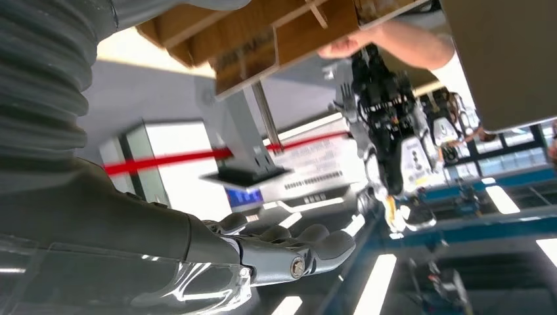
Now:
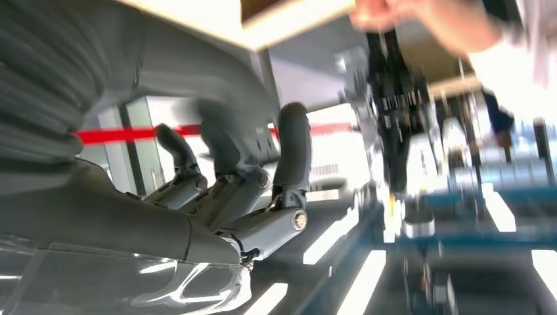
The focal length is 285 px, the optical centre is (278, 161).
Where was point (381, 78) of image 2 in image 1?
[367, 88]
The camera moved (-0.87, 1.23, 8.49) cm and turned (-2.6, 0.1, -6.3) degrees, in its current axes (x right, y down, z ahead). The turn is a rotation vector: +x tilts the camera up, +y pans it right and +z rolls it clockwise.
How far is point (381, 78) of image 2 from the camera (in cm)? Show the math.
Match in image 1: (367, 88)
Lens distortion: small
With the camera's turn undone = (367, 88) rotated by (2.6, -0.1, 6.3) degrees = (376, 84)
Disparity in y = 84 - 78 = 6 px, too small to triangulate
Depth ~ 190.1 cm
